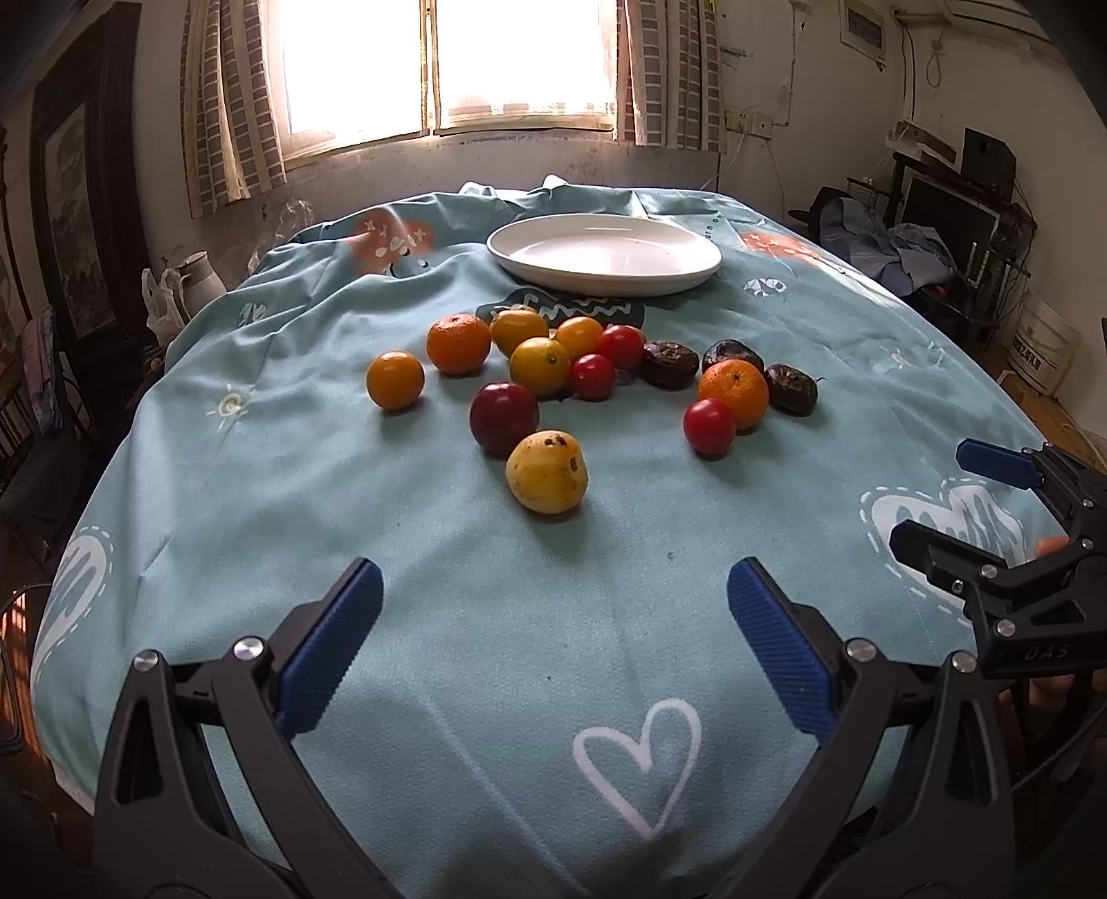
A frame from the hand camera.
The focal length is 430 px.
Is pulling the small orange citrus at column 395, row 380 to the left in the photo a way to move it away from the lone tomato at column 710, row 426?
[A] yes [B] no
A
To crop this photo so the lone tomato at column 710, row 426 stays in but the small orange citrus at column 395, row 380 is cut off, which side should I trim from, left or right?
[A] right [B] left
B
